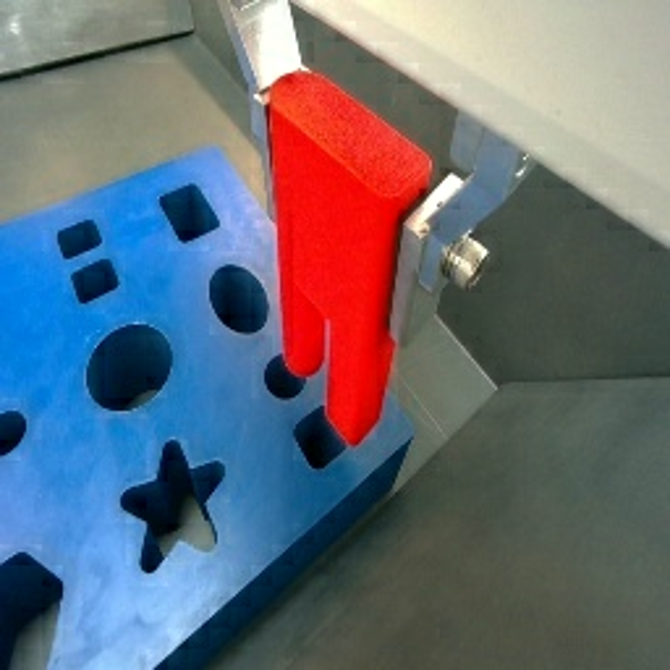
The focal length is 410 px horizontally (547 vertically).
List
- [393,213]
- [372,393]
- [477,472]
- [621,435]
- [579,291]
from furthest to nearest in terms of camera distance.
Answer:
[579,291], [477,472], [621,435], [372,393], [393,213]

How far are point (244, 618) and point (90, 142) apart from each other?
1.186 ft

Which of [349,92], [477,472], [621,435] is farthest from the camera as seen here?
[349,92]

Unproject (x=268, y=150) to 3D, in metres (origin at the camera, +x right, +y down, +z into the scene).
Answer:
(-0.019, -0.044, 0.128)

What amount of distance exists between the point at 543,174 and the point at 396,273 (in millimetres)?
178

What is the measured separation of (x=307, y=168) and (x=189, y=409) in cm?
12.7

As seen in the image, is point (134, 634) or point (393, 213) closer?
point (393, 213)

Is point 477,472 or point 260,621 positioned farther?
point 477,472

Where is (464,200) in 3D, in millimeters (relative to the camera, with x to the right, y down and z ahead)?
(32, -24, 95)

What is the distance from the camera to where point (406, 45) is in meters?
0.081

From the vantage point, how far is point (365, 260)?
113mm

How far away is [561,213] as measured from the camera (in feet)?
0.786

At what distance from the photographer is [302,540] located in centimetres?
18.5

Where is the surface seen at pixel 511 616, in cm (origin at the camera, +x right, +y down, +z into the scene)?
(6.6, 7.6, 14.5)

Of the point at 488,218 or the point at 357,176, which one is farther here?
the point at 488,218

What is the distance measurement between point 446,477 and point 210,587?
13.2cm

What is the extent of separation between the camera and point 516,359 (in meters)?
0.279

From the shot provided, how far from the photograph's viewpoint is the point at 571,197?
0.233 metres

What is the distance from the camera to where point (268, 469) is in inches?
7.67

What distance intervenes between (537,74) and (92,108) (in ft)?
1.532

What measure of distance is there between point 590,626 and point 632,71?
12.9 cm

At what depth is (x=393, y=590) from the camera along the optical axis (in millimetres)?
181

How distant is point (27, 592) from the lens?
184 millimetres
